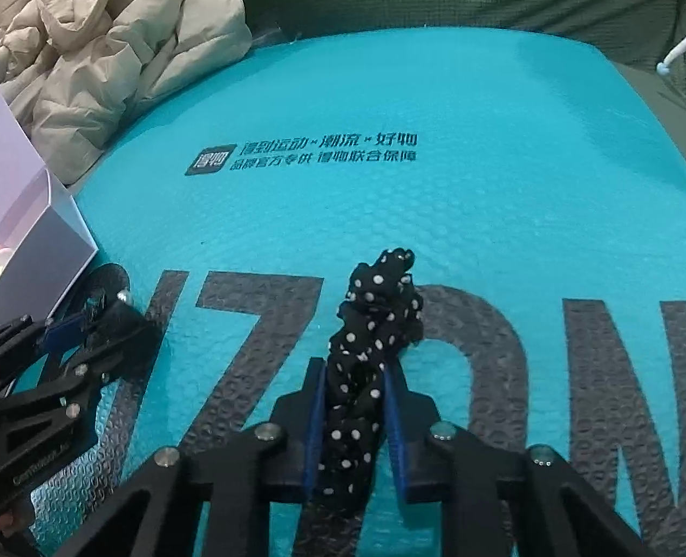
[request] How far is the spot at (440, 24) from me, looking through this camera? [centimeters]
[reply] 36.9 cm
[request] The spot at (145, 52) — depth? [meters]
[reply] 0.331 m
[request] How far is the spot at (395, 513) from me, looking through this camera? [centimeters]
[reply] 9.9 cm
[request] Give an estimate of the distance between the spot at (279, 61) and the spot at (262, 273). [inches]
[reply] 13.5 in
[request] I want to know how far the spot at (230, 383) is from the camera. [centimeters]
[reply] 14.1 cm
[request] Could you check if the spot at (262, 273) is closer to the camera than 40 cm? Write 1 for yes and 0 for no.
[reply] 1
